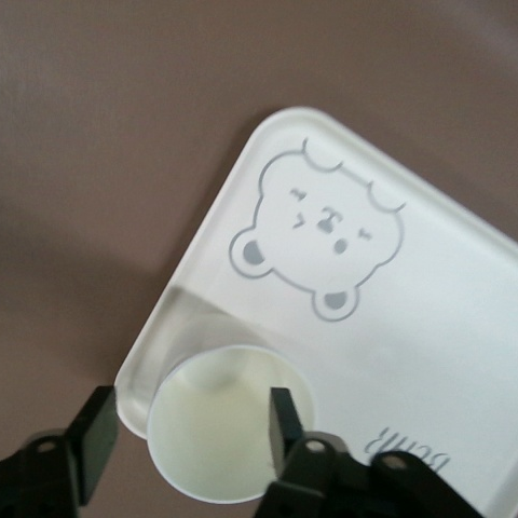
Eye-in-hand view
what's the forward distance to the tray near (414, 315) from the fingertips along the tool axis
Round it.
To be level with the tray near (414, 315), the gripper must still advance 0.12m.
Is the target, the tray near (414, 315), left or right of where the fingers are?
Measured against the claw, the tray near (414, 315) lies right.
